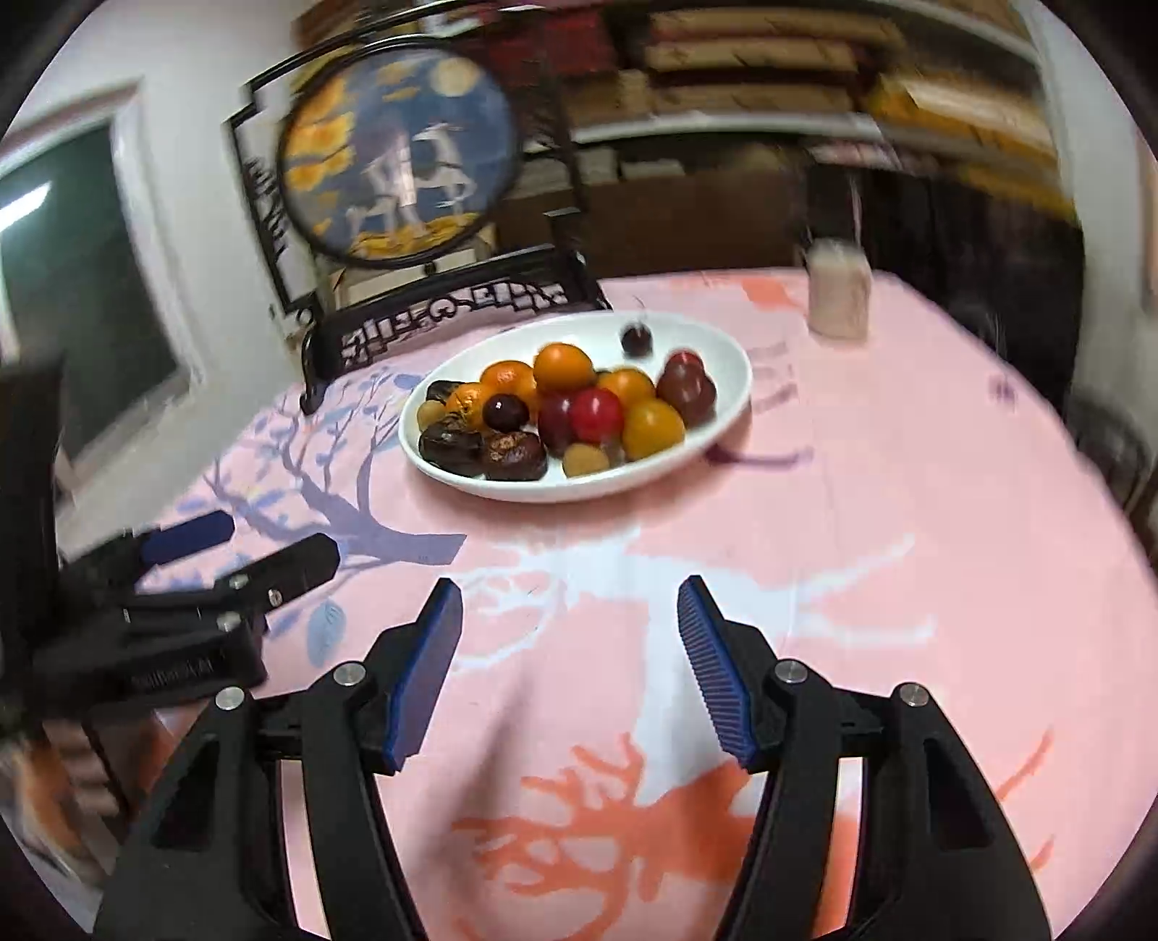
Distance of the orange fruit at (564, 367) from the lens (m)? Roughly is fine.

Roughly 0.27m.

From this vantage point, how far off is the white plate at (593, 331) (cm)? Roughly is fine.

About 40cm.

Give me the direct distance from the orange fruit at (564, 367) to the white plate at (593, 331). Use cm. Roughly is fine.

roughly 15cm

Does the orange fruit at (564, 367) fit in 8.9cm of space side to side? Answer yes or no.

Yes

